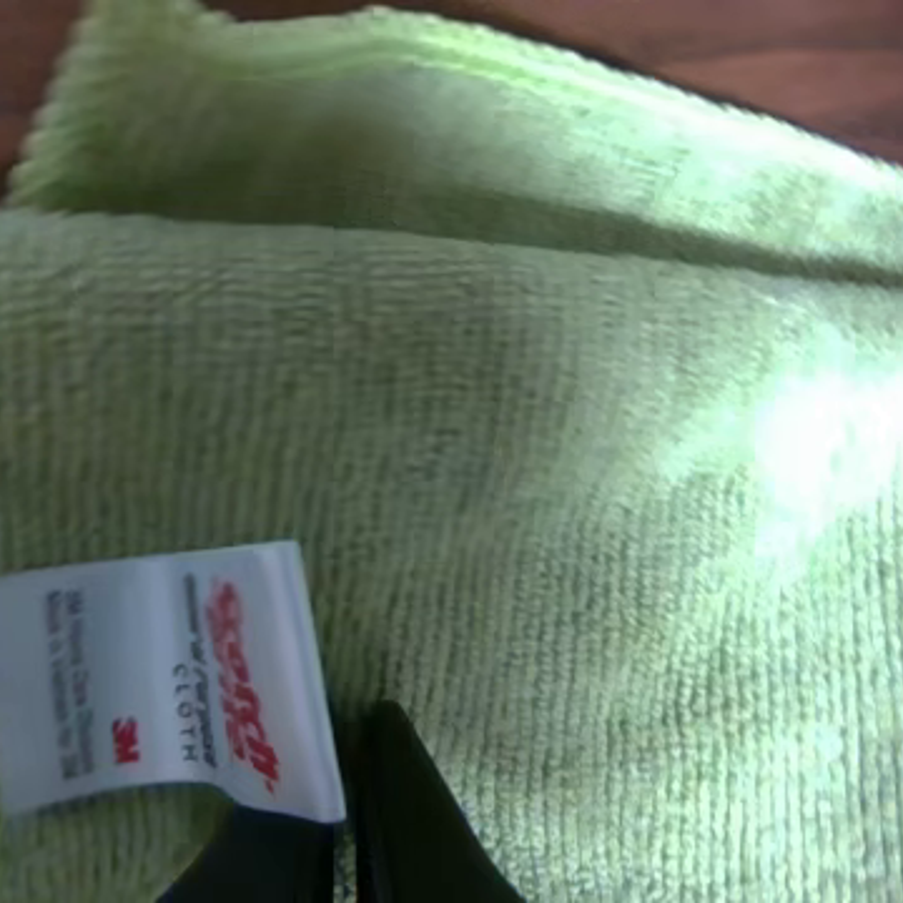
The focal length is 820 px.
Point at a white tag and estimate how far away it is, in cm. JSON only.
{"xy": [146, 653], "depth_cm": 8.7}
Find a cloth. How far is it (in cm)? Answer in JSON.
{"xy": [425, 302], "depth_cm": 9.8}
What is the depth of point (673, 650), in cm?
10.9
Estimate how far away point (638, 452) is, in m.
0.11
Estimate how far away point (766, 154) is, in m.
0.11
